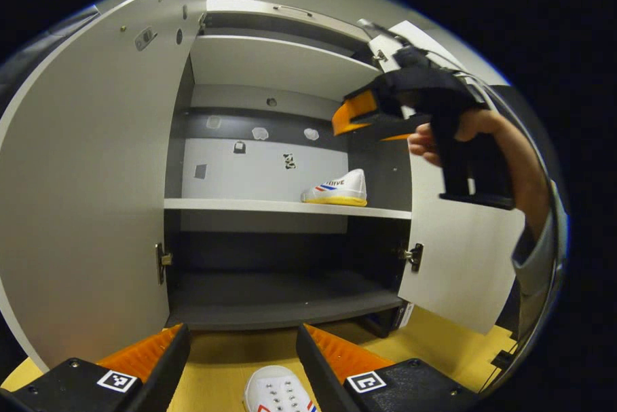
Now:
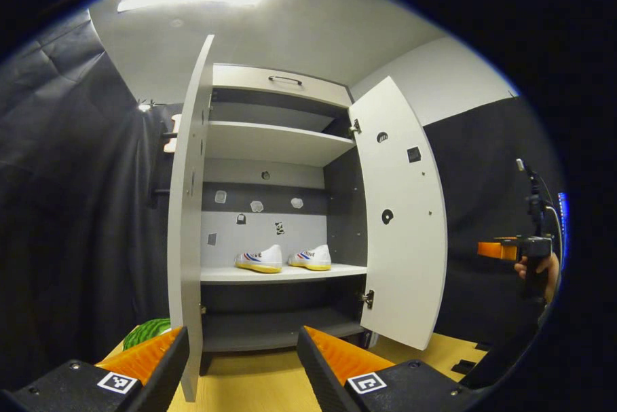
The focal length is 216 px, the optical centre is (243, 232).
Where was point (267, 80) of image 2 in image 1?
[272, 9]
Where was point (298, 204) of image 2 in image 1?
[313, 135]
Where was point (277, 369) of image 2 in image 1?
[275, 358]
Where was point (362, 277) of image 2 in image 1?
[404, 225]
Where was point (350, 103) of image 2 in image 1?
[369, 39]
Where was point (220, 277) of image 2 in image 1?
[196, 205]
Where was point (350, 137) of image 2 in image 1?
[375, 66]
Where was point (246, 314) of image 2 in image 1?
[242, 274]
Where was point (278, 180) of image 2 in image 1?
[287, 108]
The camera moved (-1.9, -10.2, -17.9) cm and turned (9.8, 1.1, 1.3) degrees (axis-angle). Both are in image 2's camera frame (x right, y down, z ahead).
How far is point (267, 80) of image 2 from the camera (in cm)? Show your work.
In image 1: (272, 9)
Lens distortion: too large to triangulate
Estimated depth ≈ 55.4 cm
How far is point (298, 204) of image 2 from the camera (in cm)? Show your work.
In image 1: (313, 135)
Lens distortion: too large to triangulate
Estimated depth ≈ 78.8 cm
